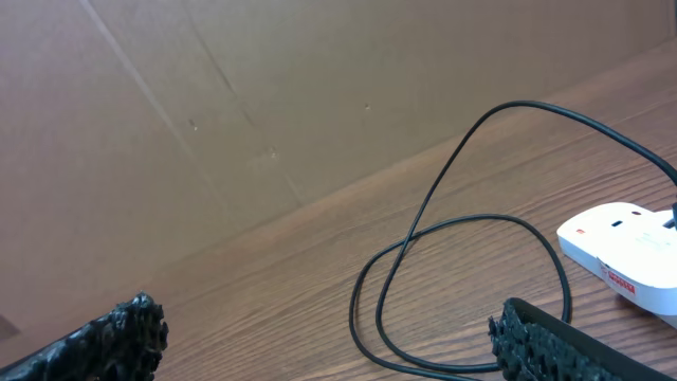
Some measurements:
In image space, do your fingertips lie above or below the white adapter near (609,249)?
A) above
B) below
B
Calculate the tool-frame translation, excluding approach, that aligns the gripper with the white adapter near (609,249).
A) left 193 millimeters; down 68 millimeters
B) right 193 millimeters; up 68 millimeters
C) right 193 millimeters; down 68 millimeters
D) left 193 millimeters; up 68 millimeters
C
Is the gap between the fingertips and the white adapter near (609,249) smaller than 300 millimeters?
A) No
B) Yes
B
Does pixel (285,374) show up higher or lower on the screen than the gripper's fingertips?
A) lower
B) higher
A
